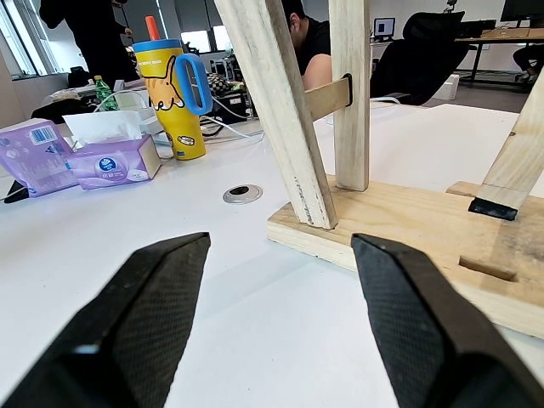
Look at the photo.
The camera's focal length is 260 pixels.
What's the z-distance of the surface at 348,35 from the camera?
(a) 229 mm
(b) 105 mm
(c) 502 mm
(a)
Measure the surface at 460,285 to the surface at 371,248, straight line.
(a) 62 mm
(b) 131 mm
(b)
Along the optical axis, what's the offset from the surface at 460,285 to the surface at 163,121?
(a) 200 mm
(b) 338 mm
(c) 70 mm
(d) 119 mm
(b)
